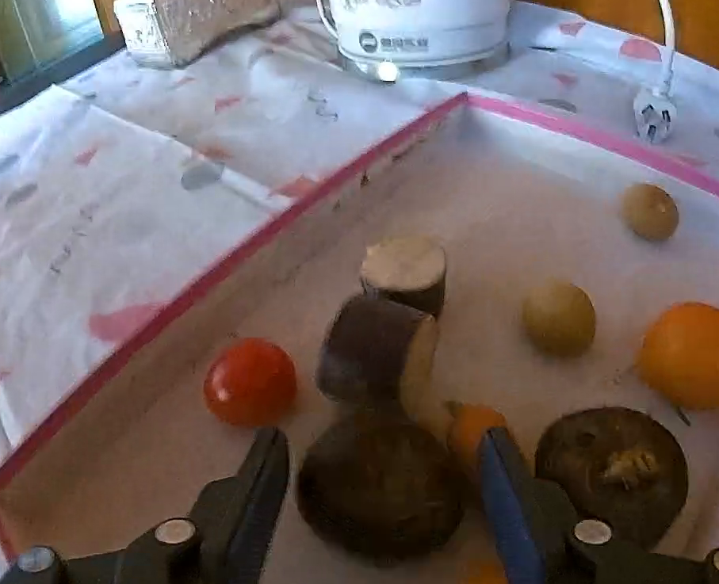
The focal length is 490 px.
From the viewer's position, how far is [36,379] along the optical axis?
18.6 cm

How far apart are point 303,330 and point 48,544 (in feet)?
0.426

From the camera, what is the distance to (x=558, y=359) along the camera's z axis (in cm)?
16.5

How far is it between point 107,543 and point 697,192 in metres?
0.291

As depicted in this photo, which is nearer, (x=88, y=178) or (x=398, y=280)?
(x=398, y=280)

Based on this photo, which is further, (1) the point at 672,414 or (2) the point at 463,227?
(2) the point at 463,227

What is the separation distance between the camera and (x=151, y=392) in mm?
167

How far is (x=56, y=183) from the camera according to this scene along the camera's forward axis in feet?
1.058

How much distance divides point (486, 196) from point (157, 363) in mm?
168

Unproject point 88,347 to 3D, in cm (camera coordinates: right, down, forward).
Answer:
(-12.4, 2.4, 19.7)

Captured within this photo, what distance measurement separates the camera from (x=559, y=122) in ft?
0.763

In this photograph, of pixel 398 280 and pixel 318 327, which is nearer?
pixel 398 280

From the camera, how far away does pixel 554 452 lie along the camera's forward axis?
123mm

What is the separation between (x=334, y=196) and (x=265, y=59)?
0.894ft

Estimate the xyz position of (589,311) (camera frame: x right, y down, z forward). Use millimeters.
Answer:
(79, 6, 155)

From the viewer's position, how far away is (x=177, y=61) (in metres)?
0.467

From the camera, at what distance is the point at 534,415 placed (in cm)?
15.2

